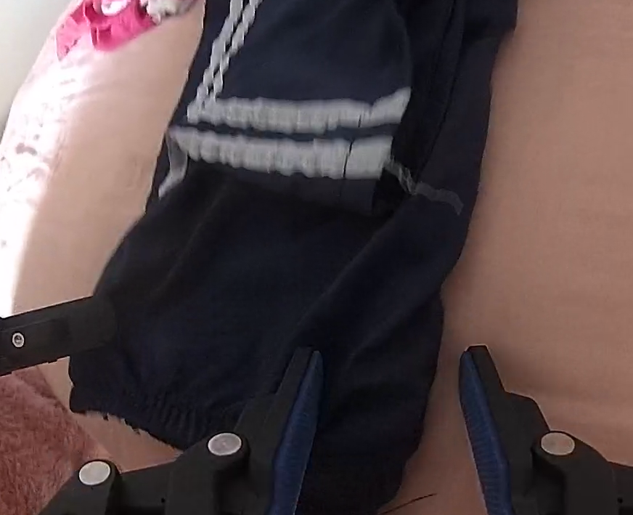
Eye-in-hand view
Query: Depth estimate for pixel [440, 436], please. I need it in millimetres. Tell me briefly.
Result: The z-distance from the camera to pixel [440, 436] is 122 mm.
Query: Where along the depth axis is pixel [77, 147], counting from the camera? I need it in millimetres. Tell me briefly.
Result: The distance from the camera to pixel [77, 147] is 353 mm.
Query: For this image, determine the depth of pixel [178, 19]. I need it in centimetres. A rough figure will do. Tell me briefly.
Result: Pixel [178, 19] is at a depth of 30 cm.
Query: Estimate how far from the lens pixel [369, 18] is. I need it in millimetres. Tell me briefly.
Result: The camera sees pixel [369, 18] at a depth of 155 mm.
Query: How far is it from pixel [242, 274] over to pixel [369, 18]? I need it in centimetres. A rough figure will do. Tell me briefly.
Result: The 3D distance between pixel [242, 274] and pixel [369, 18] comes to 11 cm.
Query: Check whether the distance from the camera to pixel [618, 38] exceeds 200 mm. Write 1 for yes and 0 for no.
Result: 0
